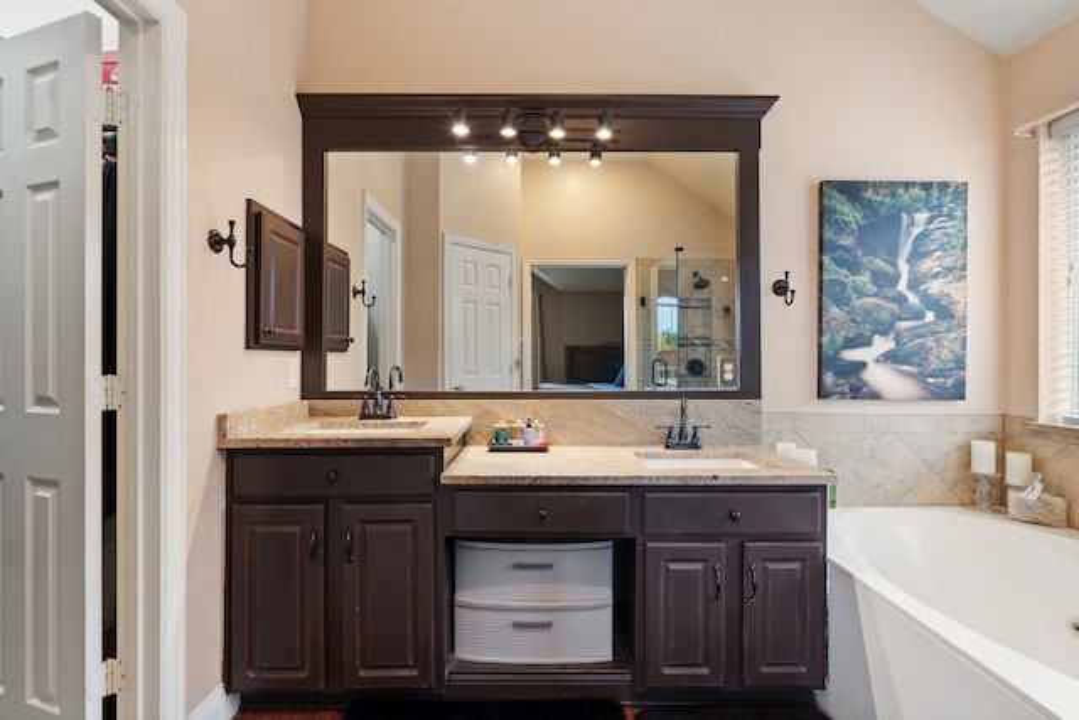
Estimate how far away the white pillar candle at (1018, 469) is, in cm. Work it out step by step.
Edge pixels: (1018, 451), (1018, 487)
True span: about 15.6 cm
Span in pixels = 487 - 451 = 36 px
Focal length: about 520 px
Depth = focal length * true span / span in pixels = 520 * 15.6 / 36 = 225.3 cm
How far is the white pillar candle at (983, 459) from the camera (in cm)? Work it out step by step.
Edge pixels: (984, 439), (984, 475)
True span: about 16.3 cm
Span in pixels = 475 - 439 = 36 px
Depth = focal length * true span / span in pixels = 520 * 16.3 / 36 = 235.4 cm
